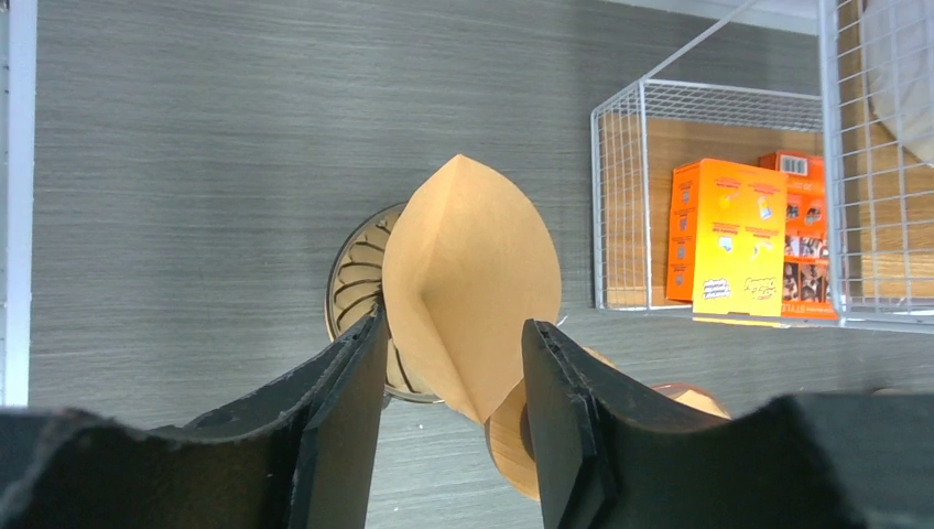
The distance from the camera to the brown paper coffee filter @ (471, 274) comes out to 21.1 cm.
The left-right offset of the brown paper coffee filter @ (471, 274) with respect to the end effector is 0.6 cm to the right.
